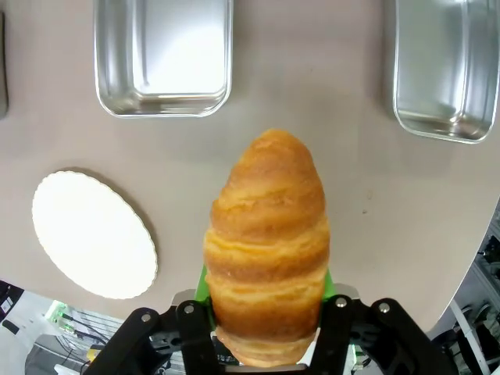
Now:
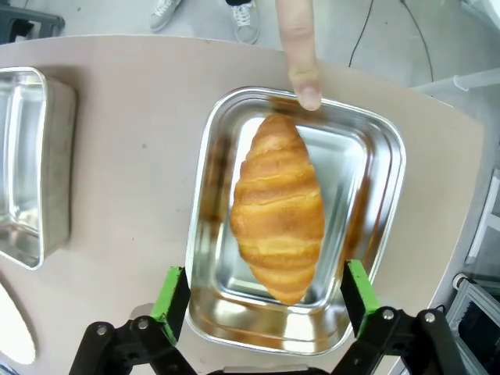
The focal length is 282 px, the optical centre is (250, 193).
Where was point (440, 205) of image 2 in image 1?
out of view
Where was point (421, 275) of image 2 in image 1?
out of view
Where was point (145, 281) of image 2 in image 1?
[320, 113]
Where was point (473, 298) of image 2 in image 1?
out of view
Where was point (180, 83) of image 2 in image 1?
out of view
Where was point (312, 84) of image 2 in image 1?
out of view
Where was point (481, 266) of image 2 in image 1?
out of view
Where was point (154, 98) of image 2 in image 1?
out of view
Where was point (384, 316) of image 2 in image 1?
on the gripper
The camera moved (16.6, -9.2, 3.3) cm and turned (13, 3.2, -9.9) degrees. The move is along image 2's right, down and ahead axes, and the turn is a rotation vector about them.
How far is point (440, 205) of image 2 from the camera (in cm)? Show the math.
Same point in image 1: out of view, so can't triangulate
Depth ≈ 21.6 cm
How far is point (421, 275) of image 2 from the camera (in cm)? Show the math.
Same point in image 1: out of view, so can't triangulate
Depth ≈ 23.2 cm
